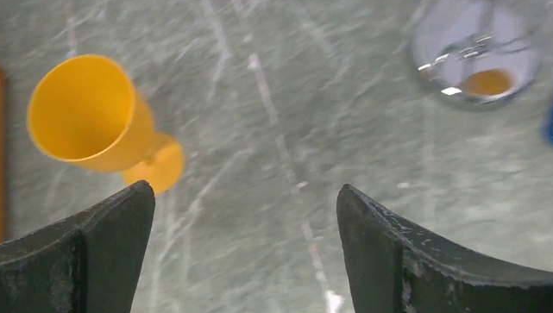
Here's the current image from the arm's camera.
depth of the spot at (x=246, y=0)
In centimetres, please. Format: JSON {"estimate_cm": 48.6}
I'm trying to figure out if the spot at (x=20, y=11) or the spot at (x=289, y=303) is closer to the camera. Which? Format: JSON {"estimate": "spot at (x=289, y=303)"}
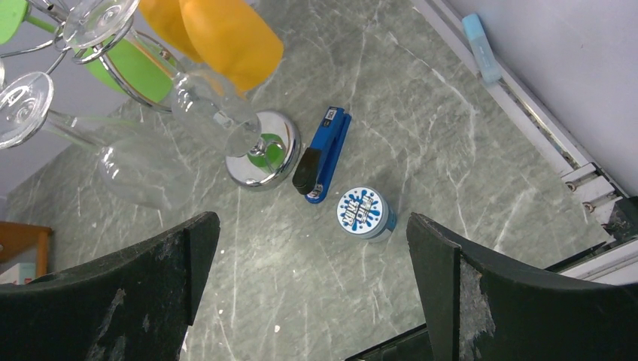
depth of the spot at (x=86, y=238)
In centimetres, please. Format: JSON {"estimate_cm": 70.2}
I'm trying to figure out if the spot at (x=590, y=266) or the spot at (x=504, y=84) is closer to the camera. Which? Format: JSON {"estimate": "spot at (x=590, y=266)"}
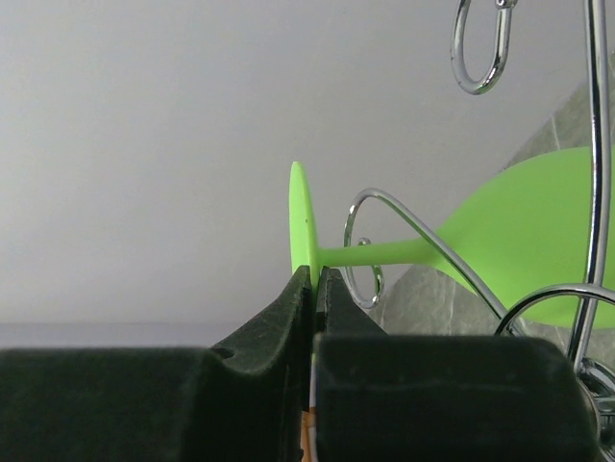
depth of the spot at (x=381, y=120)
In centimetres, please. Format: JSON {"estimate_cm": 47.1}
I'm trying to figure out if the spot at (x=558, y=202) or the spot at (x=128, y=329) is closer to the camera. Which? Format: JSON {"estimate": "spot at (x=558, y=202)"}
